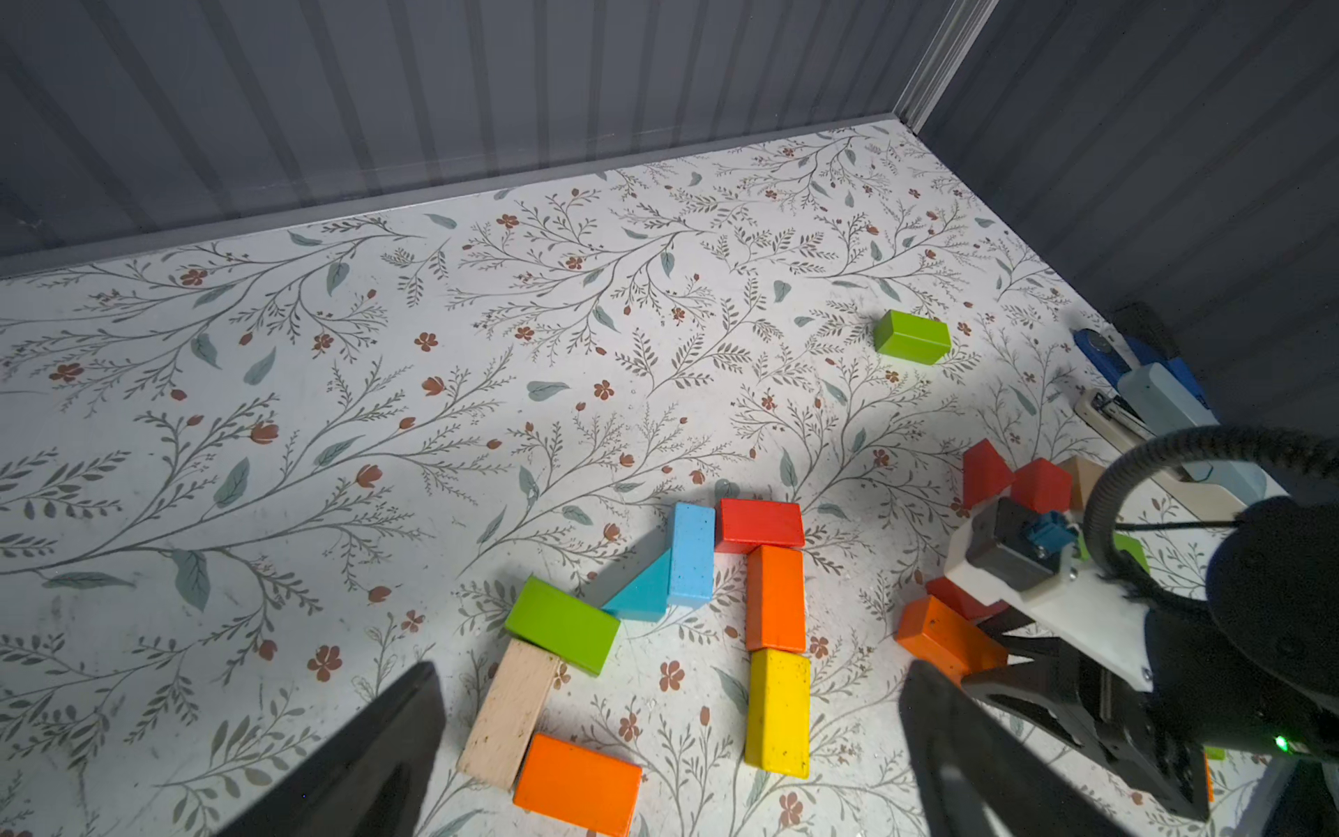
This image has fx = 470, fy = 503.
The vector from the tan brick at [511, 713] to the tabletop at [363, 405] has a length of 22.2 centimetres.
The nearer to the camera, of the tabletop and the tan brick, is the tan brick.
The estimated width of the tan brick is 3.0 centimetres.
